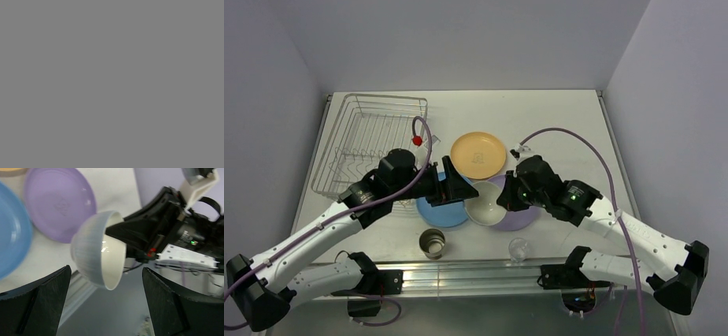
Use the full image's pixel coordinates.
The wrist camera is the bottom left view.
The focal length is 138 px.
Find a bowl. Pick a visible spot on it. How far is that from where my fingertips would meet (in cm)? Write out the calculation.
Where the fingertips would meet: at (105, 269), depth ~ 14.9 cm
Bowl: at (96, 252), depth ~ 15.5 cm
Ahead = object depth - fingertip depth = 15.5 - 14.9 = 0.6 cm
Right of the fingertips ~ -1.1 cm
Down from the fingertips ~ -1.8 cm
Distance = sqrt(ahead**2 + right**2 + down**2) = sqrt(0.6**2 + (-1.1)**2 + (-1.8)**2) = 2.2 cm
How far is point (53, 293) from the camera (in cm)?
10.7
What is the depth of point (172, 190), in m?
0.206
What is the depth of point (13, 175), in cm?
27.5
